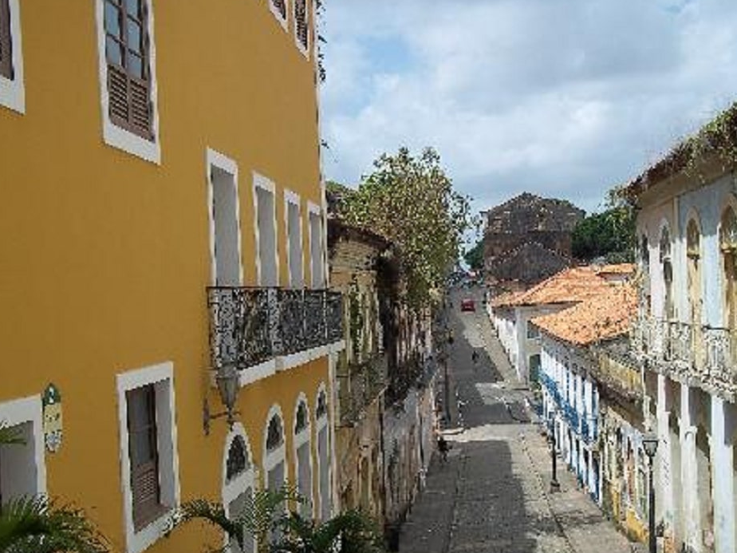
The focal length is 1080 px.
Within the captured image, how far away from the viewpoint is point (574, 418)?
3511 cm

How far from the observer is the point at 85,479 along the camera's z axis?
736 cm

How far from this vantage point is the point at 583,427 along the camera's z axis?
108 feet

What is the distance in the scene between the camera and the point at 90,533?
19.4 ft

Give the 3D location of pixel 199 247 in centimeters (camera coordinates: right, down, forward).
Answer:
(-161, -27, 1032)

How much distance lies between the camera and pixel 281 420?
553 inches

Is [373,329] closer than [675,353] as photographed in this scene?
No

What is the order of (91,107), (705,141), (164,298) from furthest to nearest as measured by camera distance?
(705,141) > (164,298) > (91,107)

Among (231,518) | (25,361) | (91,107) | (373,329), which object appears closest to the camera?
(25,361)

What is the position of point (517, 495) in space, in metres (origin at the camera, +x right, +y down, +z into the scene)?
(4.78, 7.02, 34.63)

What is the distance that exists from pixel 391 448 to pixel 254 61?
16.9 meters

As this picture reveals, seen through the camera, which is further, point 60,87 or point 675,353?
point 675,353

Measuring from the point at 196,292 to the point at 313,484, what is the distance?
6.58m

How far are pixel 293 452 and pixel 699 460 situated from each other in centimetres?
770

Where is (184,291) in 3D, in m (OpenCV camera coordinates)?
(-1.66, 0.14, 9.81)

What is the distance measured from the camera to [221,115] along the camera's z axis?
11.4 m

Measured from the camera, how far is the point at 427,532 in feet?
96.2

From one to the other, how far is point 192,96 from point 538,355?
4595cm

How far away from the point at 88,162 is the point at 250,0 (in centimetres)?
606

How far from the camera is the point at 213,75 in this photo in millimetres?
11213

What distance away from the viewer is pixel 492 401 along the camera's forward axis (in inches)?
2429

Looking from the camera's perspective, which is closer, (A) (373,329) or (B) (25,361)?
(B) (25,361)

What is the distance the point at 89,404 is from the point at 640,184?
14.8 metres
